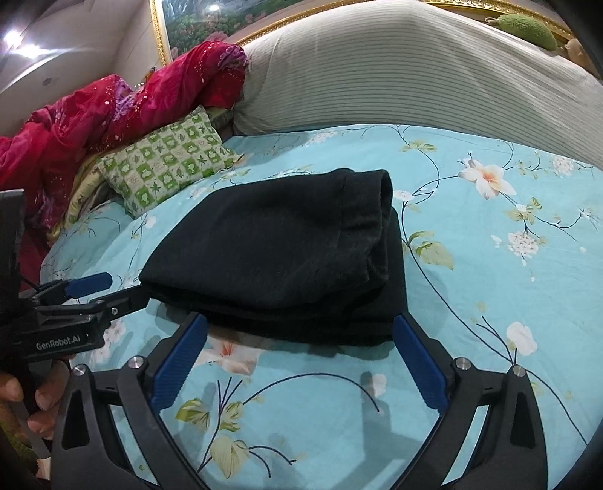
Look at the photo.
Looking at the surface at 234,130 and the surface at 268,152, what sits nearer the lens is the surface at 268,152.
In camera coordinates, the surface at 319,280 has a depth of 12 centimeters.
The z-distance from the camera to the surface at 257,221 is 18 centimeters.
In this image, the depth of the surface at 329,250 is roughly 14 centimeters.
The surface at 327,386 has a depth from the camera of 13 centimeters.
The distance from the camera to the surface at 340,432 comes out to 10 centimeters.
distance from the surface at 257,221 to the surface at 268,152 is roughly 40 centimeters
